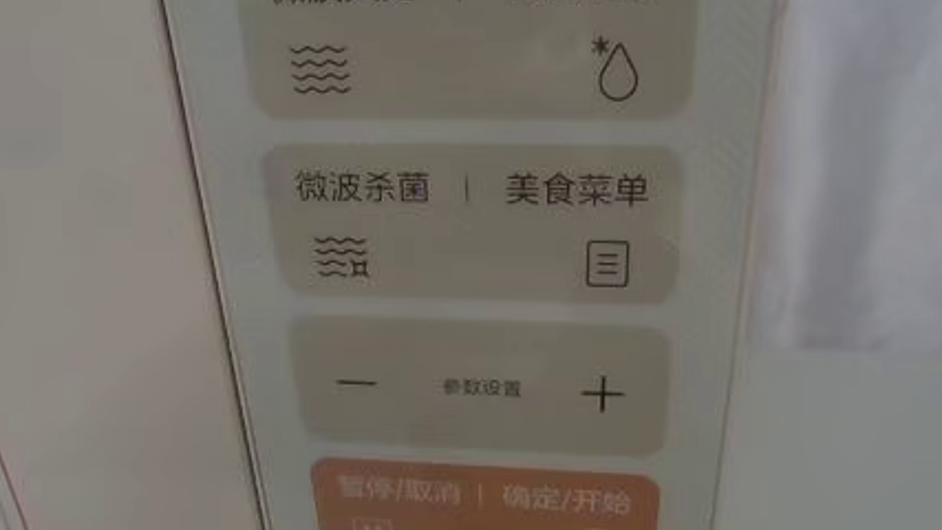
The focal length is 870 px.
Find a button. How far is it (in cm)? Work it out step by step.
Pixel: (501, 387)
Opposite edges: (296, 377), (667, 393)
Apparent size = sqrt((667 - 296)**2 + (393 - 377)**2) = 371 px
Physical size ~ 5.8 cm
Depth = focal length * physical size / apparent size = 870 * 5.8 / 371 = 13.6 cm
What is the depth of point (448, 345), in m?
0.133
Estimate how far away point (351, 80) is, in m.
0.115
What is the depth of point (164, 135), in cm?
12.3
